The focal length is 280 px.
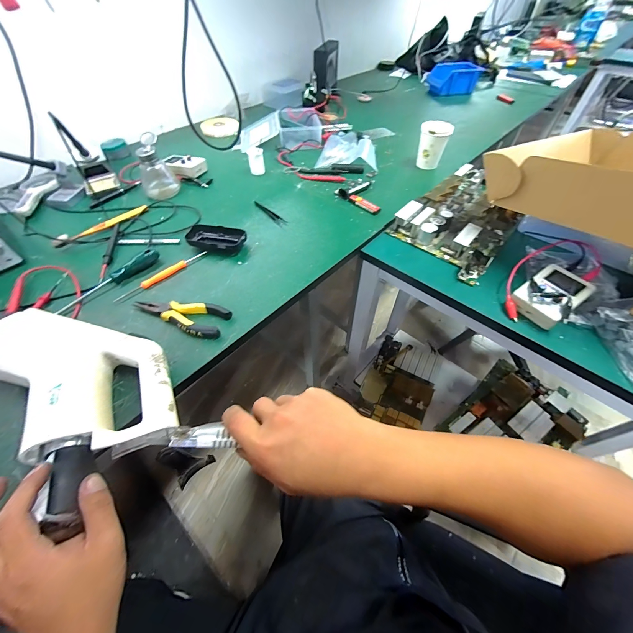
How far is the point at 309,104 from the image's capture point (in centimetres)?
95.3

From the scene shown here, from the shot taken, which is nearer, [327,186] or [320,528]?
[320,528]

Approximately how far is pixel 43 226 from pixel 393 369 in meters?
1.009

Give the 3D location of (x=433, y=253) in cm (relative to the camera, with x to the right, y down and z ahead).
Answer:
(22.1, -11.9, 52.8)

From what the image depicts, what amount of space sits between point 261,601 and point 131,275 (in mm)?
550

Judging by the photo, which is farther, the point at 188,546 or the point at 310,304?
the point at 188,546

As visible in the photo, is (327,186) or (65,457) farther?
(327,186)

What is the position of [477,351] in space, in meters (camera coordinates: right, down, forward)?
(0.753, 0.166, 1.316)

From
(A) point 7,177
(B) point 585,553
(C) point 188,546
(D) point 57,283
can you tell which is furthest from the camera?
(C) point 188,546

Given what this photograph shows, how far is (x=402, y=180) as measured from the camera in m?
0.713

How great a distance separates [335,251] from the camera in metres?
0.529

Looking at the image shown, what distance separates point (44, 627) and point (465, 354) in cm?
142.9

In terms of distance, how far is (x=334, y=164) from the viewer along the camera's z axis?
722 millimetres

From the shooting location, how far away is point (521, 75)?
135.8cm

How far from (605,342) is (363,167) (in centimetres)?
59.8

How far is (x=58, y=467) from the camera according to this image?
25.9 cm

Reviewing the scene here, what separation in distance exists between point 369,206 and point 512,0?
5.903 ft

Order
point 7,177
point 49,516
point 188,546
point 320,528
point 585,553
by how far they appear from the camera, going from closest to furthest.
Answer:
point 585,553 < point 49,516 < point 320,528 < point 7,177 < point 188,546

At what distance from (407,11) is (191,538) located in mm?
2431

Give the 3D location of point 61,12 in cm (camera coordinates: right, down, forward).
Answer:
(-36.3, -43.2, 39.9)

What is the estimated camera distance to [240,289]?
473mm

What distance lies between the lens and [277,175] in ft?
2.383

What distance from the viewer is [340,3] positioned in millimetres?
1156
